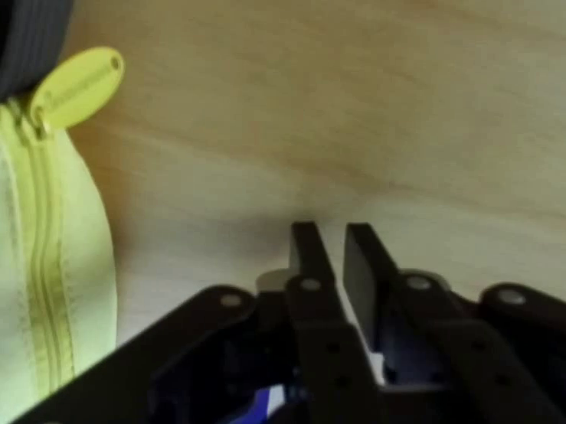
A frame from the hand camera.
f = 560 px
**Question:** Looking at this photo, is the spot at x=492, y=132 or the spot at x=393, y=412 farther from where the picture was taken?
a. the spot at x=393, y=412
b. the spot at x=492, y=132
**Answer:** b. the spot at x=492, y=132

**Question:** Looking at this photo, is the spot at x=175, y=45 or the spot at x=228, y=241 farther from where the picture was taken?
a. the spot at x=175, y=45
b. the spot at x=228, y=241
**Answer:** b. the spot at x=228, y=241

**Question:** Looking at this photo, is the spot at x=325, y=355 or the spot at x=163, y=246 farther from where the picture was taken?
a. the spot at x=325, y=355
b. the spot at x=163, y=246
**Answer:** b. the spot at x=163, y=246

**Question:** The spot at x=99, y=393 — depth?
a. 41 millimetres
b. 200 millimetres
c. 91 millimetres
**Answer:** c. 91 millimetres

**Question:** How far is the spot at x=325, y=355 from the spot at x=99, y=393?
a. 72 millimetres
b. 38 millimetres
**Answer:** b. 38 millimetres

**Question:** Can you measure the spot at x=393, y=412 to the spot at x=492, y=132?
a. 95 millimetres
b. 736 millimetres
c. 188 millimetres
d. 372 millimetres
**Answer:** a. 95 millimetres

